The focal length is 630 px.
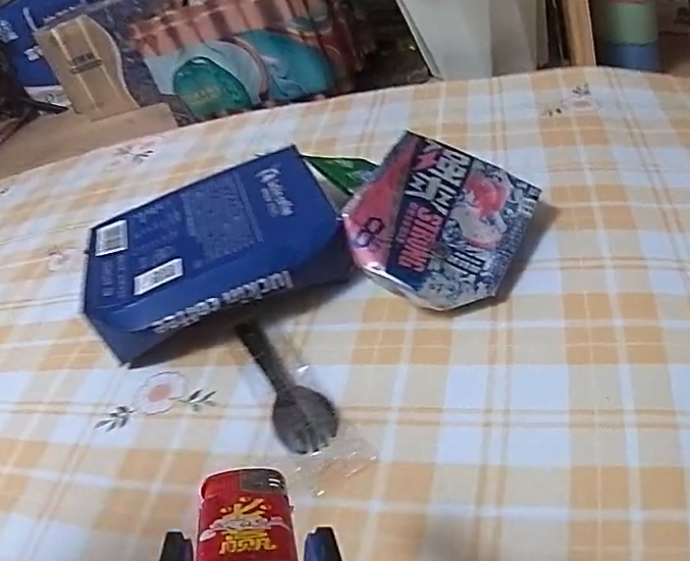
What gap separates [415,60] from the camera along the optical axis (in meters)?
0.700

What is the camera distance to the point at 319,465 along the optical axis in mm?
261

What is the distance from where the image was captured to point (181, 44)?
601 millimetres

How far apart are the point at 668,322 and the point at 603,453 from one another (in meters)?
0.086

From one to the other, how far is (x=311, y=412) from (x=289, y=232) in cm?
10.0

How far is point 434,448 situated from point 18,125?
3.450ft

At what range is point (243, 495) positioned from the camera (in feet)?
0.475

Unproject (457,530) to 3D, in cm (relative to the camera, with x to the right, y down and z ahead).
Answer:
(4.5, 9.2, 22.2)

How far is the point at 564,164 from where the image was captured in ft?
1.334

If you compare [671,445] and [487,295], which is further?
[487,295]

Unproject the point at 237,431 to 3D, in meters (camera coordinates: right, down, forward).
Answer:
(-0.050, 0.071, 0.288)

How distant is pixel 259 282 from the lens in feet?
1.052

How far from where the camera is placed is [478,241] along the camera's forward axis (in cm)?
32.8

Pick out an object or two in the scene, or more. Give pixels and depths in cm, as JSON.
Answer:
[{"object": "black plastic fork", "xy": [296, 408], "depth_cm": 28.9}, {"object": "crumpled snack wrapper", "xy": [441, 224], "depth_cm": 33.4}, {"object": "blue coffee box", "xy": [217, 255], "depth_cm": 33.7}]

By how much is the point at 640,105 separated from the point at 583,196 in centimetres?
15.4

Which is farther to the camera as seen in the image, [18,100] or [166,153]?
[18,100]

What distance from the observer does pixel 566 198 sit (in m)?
0.375

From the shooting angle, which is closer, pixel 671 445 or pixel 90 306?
pixel 671 445
